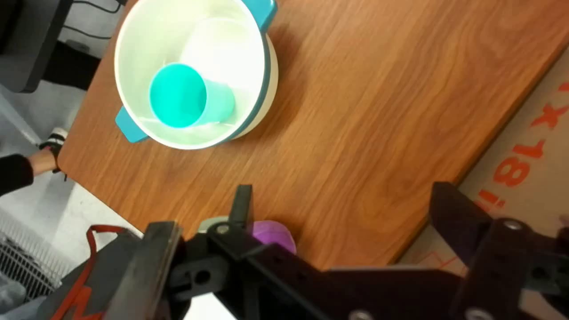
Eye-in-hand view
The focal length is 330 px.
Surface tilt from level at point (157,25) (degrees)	75
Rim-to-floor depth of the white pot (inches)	2.2
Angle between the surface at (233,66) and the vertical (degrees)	84
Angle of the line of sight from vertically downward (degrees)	15
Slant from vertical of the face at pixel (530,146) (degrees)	19
